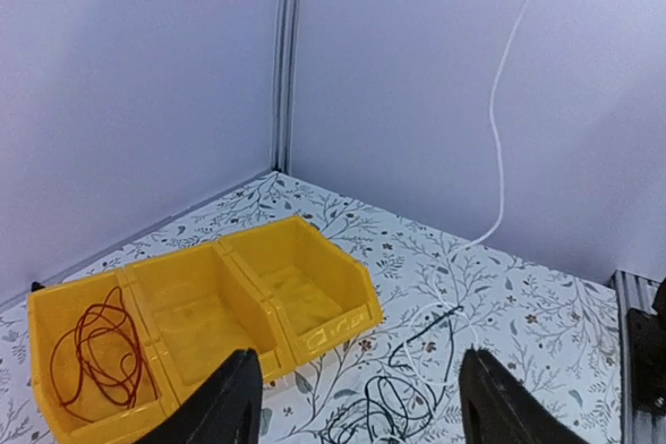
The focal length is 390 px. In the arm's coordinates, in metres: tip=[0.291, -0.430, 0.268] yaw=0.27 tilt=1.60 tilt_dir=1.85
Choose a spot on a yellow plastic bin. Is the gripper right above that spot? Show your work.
Yellow plastic bin: pixel (321, 291)
Where the gripper would land: below the picture
Offset right in the picture ≈ -0.019 m
Offset up in the picture ≈ 0.318 m
Picture right, in the arm's axes = (cos(yaw), sin(yaw)) = (cos(0.27), sin(0.27)) = (0.964, 0.267)
Picture up, in the arm's axes = (-sin(yaw), cos(yaw)) = (-0.267, 0.964)
Move = offset right * picture right + offset up * picture up = -0.019 * (0.964, 0.267) + 0.318 * (-0.267, 0.964) = (-0.103, 0.301) m
Target = tip + move = (0.291, -0.430) + (-0.103, 0.301) = (0.188, -0.129) m
Length of the move = sqrt((-0.103)^2 + 0.301^2) = 0.318 m
Lined up (within 0.02 m)? 0.318 >= 0.02, so no
